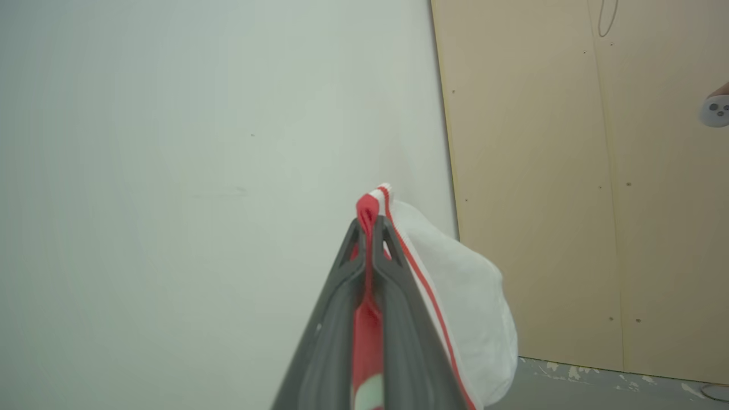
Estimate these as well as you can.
- Checking: how far is the point at (x=191, y=109) from my camera right now?
- Around 386 millimetres.
- What's the z-distance of the point at (x=201, y=117) from the camera?
- 389 millimetres, roughly.
- How far is it from the point at (x=191, y=109) over to the point at (x=201, y=117)?
- Approximately 17 millimetres.
